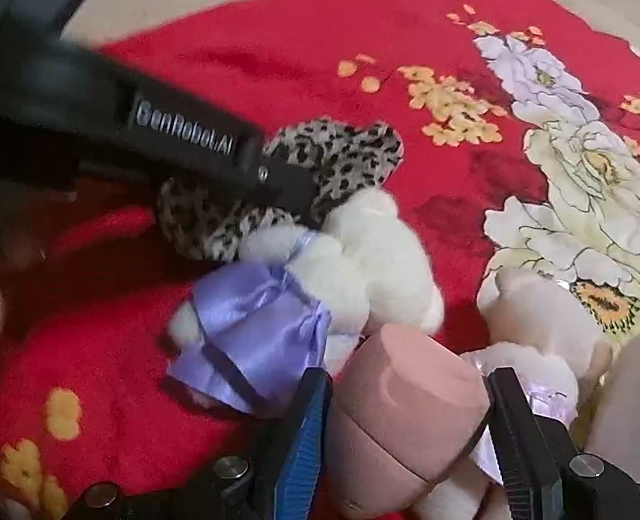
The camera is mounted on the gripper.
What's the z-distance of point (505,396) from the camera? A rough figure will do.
10 cm
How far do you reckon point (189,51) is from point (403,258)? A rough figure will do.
23 cm
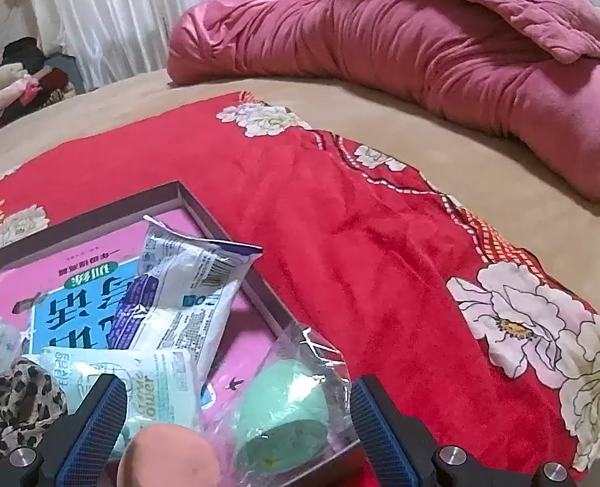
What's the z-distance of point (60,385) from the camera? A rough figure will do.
13 cm
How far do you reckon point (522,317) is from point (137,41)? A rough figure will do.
290 cm
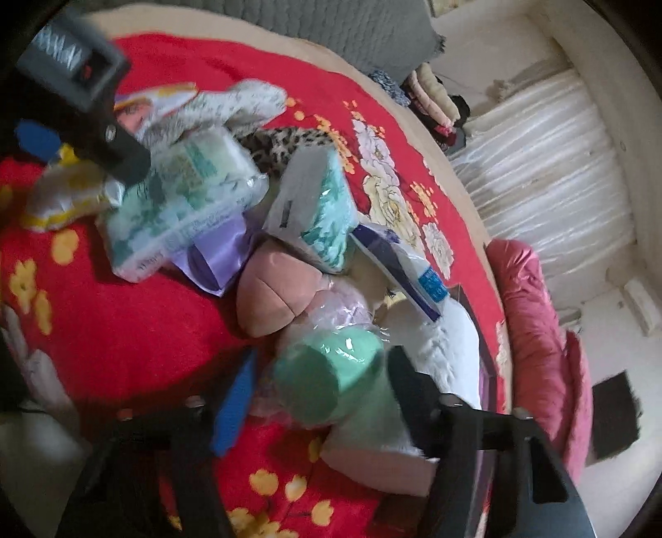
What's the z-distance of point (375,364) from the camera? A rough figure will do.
11 cm
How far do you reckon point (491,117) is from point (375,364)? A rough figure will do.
286 cm
